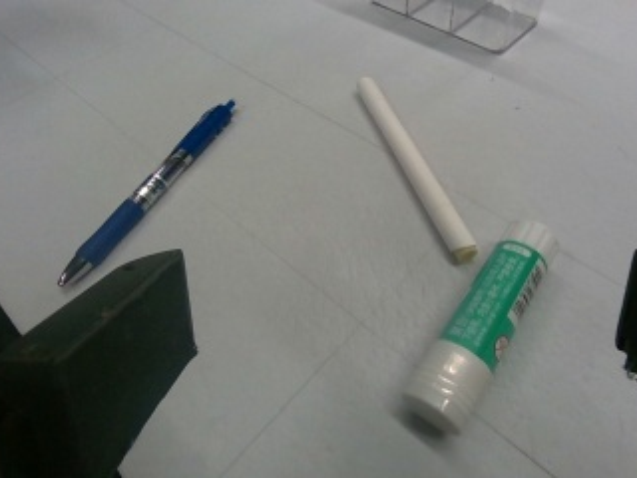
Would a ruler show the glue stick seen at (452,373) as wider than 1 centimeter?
yes
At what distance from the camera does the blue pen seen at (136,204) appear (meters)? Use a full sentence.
The blue pen seen at (136,204) lies at roughly 0.235 meters from the camera.
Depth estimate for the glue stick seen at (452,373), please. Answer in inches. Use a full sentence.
The z-distance from the camera to the glue stick seen at (452,373) is 6.3 inches.
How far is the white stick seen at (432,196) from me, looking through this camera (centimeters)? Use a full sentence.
The estimated depth of the white stick seen at (432,196) from the camera is 22.6 centimeters.
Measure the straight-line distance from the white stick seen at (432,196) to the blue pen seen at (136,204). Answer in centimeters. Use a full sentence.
A string stretched from the white stick seen at (432,196) to the blue pen seen at (136,204) would measure 16.0 centimeters.
